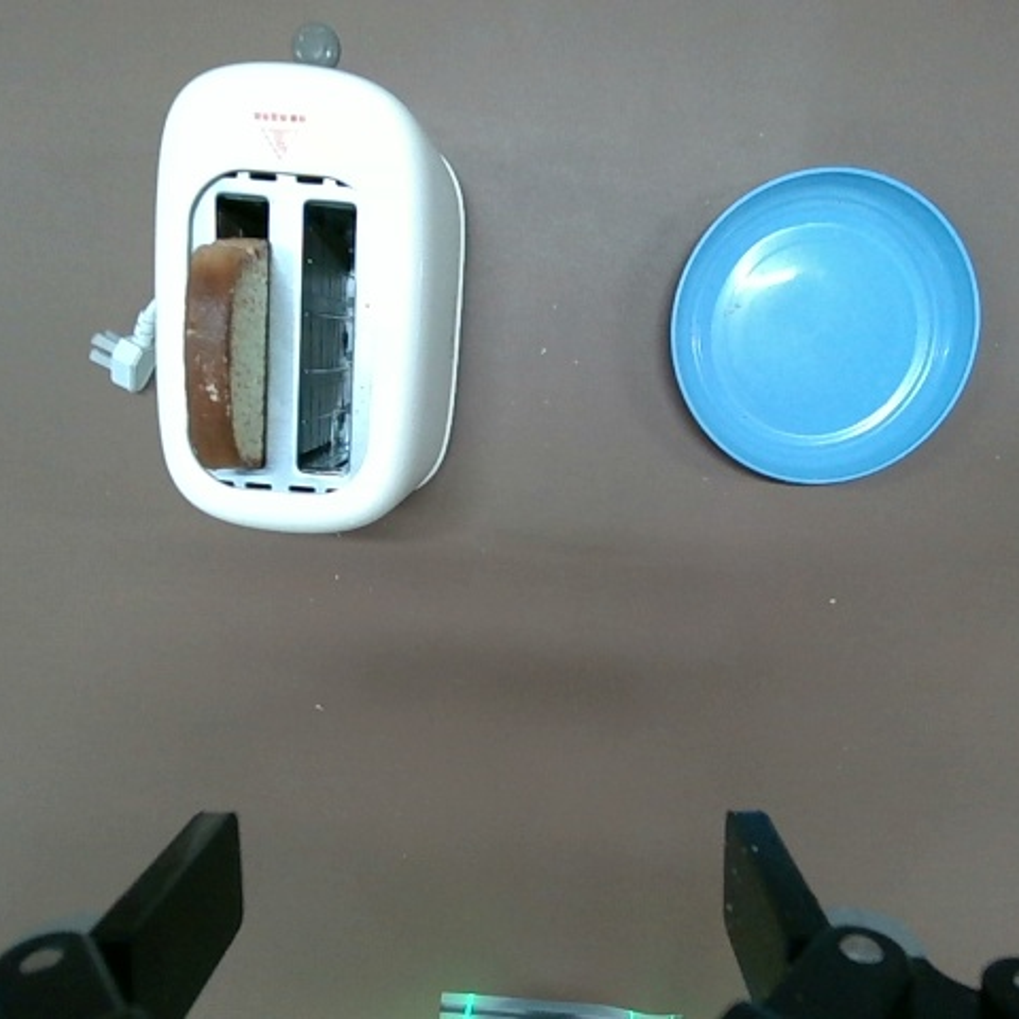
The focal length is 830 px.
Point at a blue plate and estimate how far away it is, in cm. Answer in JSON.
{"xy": [824, 313], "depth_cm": 53.8}
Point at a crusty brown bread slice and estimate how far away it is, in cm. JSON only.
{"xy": [226, 277], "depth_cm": 34.4}
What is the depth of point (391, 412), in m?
0.400
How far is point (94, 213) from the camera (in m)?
0.535
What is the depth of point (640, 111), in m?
0.521
